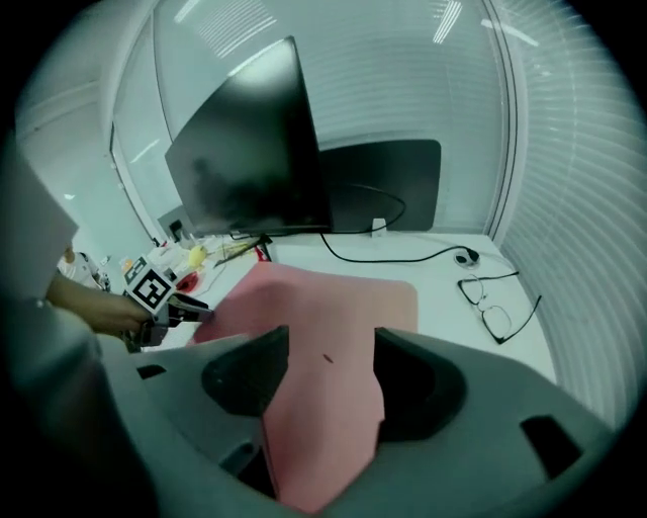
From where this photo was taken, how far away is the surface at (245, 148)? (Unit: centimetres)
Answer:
24.6 centimetres.
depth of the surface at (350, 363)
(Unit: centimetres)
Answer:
19.7 centimetres.
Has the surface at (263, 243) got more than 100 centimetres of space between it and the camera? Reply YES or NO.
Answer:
NO.
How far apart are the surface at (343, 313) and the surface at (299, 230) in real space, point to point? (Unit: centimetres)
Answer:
18.7 centimetres.
